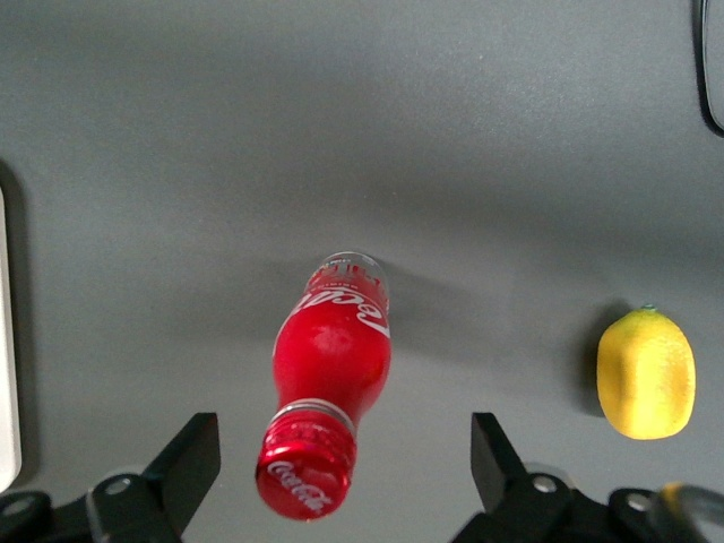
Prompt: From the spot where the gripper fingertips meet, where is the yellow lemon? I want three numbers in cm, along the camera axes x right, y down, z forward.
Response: 17.4, 0.8, 10.0

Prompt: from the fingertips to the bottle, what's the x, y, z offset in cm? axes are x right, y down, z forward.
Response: -0.3, -1.4, -0.5

